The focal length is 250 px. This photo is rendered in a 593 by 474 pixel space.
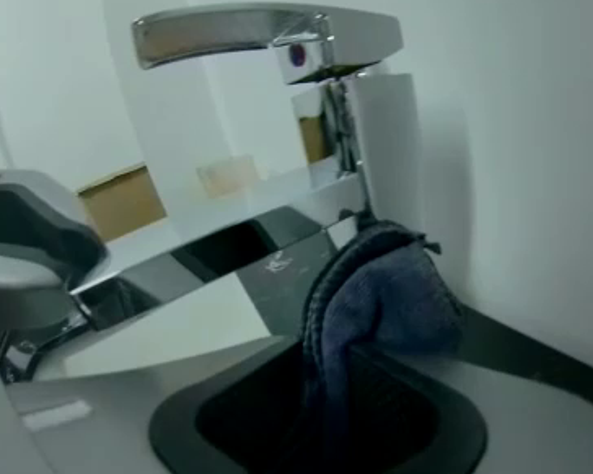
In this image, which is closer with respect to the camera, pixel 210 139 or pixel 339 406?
pixel 339 406

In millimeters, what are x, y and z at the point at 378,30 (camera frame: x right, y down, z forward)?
(26, -70, 64)

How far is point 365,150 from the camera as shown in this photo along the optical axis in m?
0.08

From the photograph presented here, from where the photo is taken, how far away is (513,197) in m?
0.10

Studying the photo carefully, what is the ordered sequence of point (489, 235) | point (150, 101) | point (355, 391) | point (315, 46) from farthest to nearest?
point (150, 101) → point (489, 235) → point (355, 391) → point (315, 46)

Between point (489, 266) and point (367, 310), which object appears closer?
point (367, 310)

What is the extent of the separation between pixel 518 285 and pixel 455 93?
11.7cm

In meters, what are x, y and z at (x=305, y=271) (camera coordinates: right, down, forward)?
(0.008, 0.032, 0.230)

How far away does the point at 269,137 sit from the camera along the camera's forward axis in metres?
0.34

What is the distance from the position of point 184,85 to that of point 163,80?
0.05 metres

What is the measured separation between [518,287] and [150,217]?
2.853ft

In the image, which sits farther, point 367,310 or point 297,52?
point 367,310

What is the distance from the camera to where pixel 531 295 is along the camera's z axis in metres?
0.10

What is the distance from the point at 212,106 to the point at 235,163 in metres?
0.26

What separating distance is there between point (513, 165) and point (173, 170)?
22.96 inches

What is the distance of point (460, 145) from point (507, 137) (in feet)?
0.09

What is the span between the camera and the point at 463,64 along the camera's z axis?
0.09m

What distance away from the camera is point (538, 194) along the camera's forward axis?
0.282 feet

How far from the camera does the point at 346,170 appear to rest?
0.09m

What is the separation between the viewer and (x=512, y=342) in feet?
0.35

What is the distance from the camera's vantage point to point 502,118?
88mm

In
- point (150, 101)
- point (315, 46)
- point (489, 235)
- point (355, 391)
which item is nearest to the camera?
point (315, 46)

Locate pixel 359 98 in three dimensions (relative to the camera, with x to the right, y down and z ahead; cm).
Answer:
(2.0, -4.5, 7.1)
